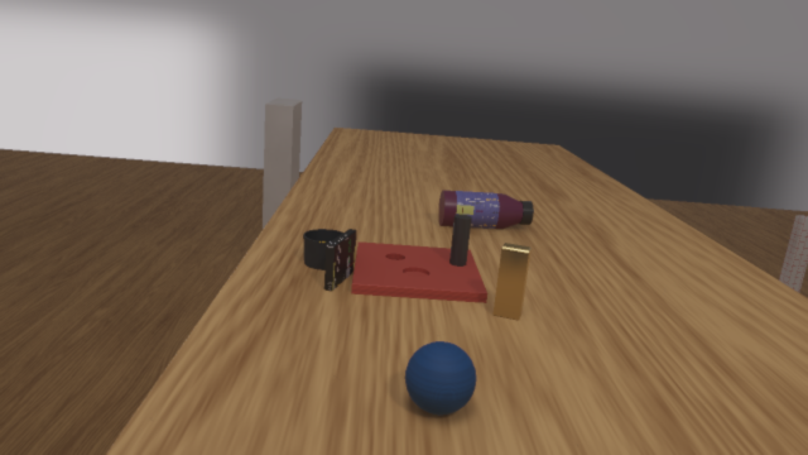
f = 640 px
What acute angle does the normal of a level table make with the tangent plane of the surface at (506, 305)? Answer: 0 degrees
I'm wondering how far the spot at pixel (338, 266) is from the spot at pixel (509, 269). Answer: 5.9 inches
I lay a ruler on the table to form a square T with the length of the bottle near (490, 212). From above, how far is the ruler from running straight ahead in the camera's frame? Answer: 5 degrees
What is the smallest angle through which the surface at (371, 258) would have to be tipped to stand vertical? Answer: 90 degrees
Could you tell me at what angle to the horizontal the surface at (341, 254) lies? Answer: 90 degrees
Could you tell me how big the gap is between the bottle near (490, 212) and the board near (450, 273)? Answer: 3.9 inches
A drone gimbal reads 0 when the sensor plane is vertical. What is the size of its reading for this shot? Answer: 16 degrees
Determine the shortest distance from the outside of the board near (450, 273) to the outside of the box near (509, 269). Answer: 0.6 inches
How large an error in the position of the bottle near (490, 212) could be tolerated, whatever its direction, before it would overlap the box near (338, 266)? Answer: 7.6 inches
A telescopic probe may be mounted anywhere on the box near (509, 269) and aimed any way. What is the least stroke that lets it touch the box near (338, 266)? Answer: 5.5 inches
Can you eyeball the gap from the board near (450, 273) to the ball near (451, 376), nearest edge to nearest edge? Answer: 6.1 inches
